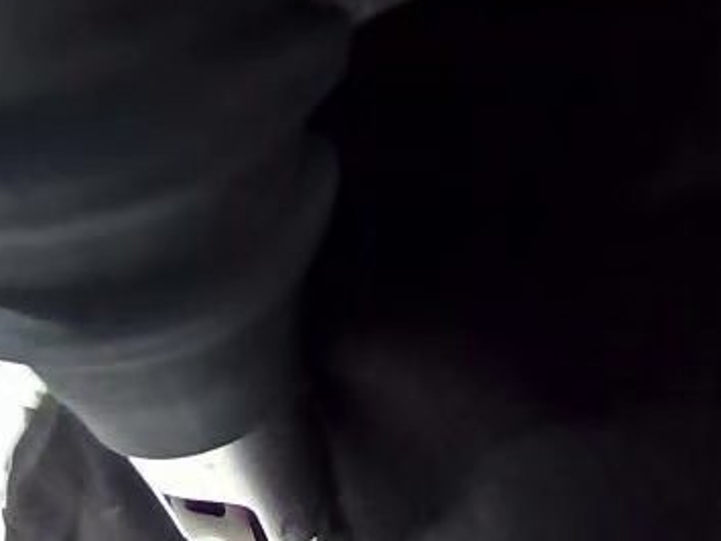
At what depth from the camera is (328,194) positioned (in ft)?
0.225

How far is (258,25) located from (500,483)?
0.055m

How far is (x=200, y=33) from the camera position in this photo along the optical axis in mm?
51

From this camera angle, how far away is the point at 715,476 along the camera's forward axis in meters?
0.063

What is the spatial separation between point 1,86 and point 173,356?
0.030m

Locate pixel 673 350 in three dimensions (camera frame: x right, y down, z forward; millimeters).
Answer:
(36, 9, 70)

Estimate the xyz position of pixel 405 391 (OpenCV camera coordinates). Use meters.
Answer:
(0.006, 0.016, 0.081)

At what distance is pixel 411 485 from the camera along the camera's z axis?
7.8 centimetres

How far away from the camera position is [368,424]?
0.083m

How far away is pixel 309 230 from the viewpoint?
0.067 meters

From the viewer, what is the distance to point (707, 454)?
2.54 inches

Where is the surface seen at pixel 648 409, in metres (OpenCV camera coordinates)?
(0.033, 0.016, 0.068)

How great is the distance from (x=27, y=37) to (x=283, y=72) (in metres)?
0.020

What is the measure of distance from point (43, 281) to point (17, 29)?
2.4 centimetres

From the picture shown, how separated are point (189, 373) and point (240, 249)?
0.015m

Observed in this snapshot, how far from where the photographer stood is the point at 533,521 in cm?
6.9

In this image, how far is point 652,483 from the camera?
65 millimetres
